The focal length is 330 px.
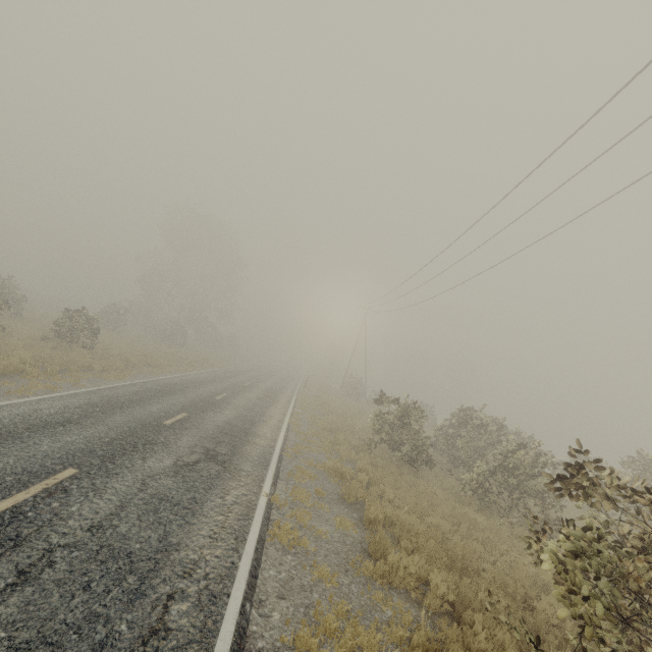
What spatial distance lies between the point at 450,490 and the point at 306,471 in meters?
6.19

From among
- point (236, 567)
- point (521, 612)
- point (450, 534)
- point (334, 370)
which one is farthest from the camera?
point (334, 370)

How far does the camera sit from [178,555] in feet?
16.1

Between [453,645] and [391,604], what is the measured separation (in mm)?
1307

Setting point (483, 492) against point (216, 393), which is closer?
point (483, 492)

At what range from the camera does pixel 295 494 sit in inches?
339

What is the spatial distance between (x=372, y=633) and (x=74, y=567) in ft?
13.7

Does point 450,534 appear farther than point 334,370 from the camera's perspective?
No

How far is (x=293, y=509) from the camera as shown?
25.7 ft

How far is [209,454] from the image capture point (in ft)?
29.5

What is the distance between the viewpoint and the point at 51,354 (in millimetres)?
15266

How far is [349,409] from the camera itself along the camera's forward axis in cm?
2748

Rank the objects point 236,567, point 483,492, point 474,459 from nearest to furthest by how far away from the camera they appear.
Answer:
point 236,567
point 483,492
point 474,459

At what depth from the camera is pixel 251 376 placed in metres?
29.7

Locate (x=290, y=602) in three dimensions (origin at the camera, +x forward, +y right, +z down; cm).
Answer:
(495, -53, 420)

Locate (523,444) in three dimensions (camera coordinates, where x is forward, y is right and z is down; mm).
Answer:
(11711, 7081, 4264)

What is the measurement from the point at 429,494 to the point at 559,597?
704 cm

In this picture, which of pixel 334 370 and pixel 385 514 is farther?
pixel 334 370

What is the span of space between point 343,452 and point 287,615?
8826 mm

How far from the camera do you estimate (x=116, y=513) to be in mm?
5355

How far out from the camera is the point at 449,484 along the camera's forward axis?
503 inches

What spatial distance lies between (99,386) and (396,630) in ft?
43.7
